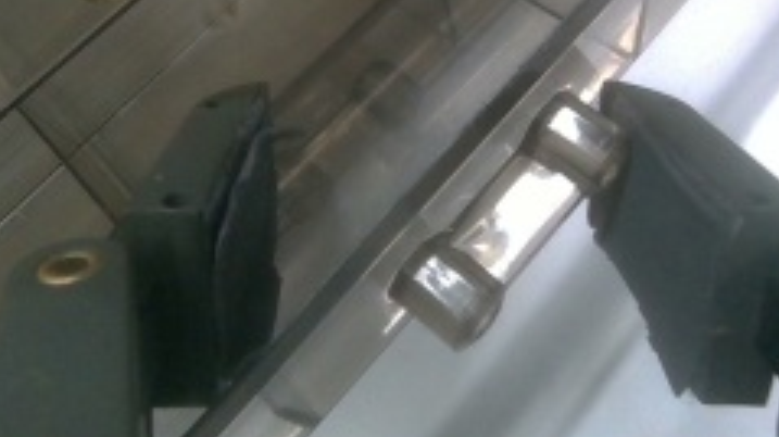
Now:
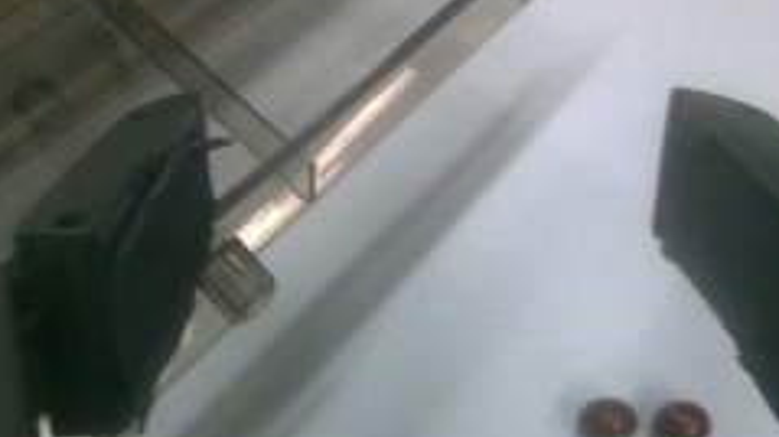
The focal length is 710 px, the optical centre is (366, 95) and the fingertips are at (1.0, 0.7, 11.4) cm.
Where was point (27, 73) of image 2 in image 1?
[363, 60]
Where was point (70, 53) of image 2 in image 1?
[405, 26]
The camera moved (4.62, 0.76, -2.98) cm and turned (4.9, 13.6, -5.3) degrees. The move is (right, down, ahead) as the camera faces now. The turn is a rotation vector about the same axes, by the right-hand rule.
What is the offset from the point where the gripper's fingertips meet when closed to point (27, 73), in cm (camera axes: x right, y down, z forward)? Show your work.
Same point in image 1: (363, 60)
Lens distortion: small
Corrected for the turn = (363, 60) rotated by (-4.9, -13.6, 5.3) degrees = (192, 113)
Shift in x = 192 - 27 = 165 px
Pixels from centre = 192 - 366 = -174 px
Depth = (focal length · move right - pixels from centre · move ahead) / shift = (710 · 4.62 - (-174) · (-2.98)) / 165 = (3280.2 - 518.52) / 165 = 2761.68 / 165 = 16.7 cm
Right of the camera = (x - centre x) · depth / focal length = (27 - 366) · 16.7 / 710 = -8.0 cm
Down from the camera = (y - centre y) · depth / focal length = (73 - 95) · 16.7 / 710 = -0.5 cm
From the fingertips = (right, down, depth) - fingertips = (-8.0, -0.5, 16.7) - (1.0, 0.7, 11.4) = (-9.0, -1.2, 5.3) cm
Between the fingers? no
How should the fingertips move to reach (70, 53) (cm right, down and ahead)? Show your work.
Same point in image 1: (405, 26)
Lens distortion: small
Corrected for the turn = (405, 26) rotated by (-4.9, -13.6, 5.3) degrees = (239, 83)
Shift in x = 239 - 70 = 169 px
Pixels from centre = 239 - 366 = -127 px
Depth = (focal length · move right - pixels from centre · move ahead) / shift = (710 · 4.62 - (-127) · (-2.98)) / 169 = (3280.2 - 378.46) / 169 = 2901.74 / 169 = 17.2 cm
Right of the camera = (x - centre x) · depth / focal length = (70 - 366) · 17.2 / 710 = -7.2 cm
Down from the camera = (y - centre y) · depth / focal length = (53 - 95) · 17.2 / 710 = -1.0 cm
From the fingertips = (right, down, depth) - fingertips = (-7.2, -1.0, 17.2) - (1.0, 0.7, 11.4) = (-8.2, -1.7, 5.8) cm
Between the fingers? no
